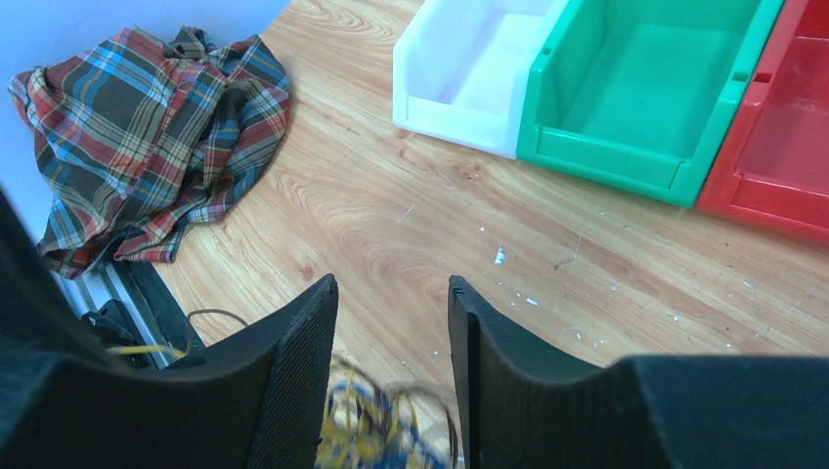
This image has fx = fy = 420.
How wide is the plaid cloth at 147,137 from the gripper's point of view? Answer in centimetres. Number only.
27.1
